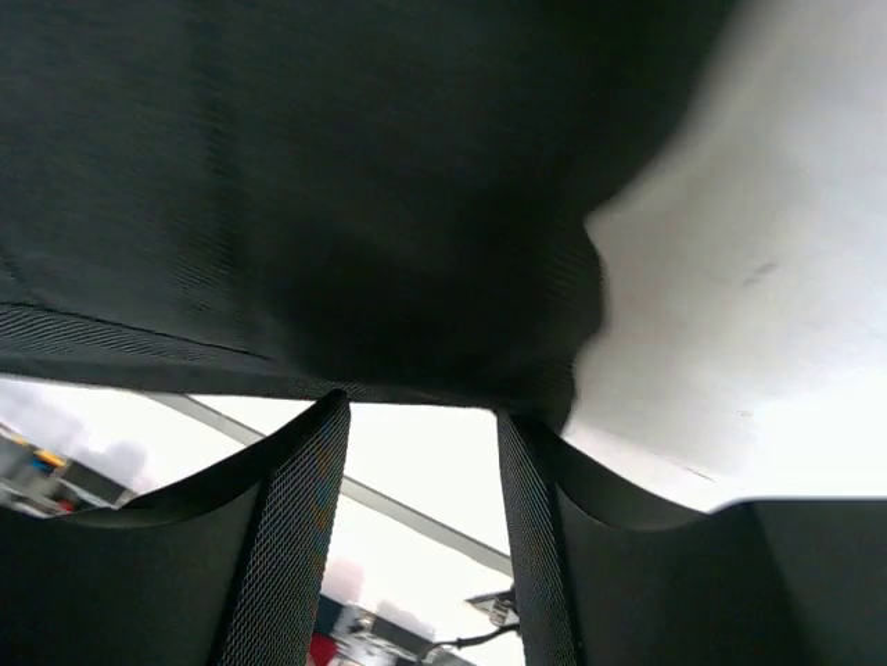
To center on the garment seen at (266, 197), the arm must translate left.
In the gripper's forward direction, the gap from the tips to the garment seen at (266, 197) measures 1.0 cm.
